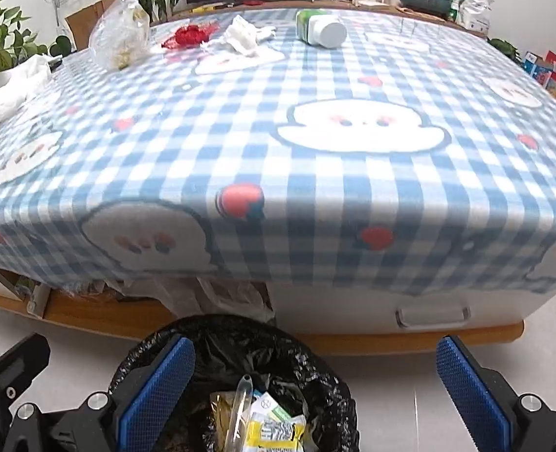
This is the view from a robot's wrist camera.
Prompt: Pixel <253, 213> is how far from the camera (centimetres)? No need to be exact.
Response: About 16 cm.

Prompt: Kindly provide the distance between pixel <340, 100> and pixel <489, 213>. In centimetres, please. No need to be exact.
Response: About 14 cm.

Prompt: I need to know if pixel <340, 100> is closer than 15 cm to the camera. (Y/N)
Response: N.

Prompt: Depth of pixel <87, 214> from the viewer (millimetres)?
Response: About 176 mm.

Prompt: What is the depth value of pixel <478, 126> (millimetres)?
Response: About 204 mm.

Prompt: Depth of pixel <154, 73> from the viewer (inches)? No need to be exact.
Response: About 12 in.

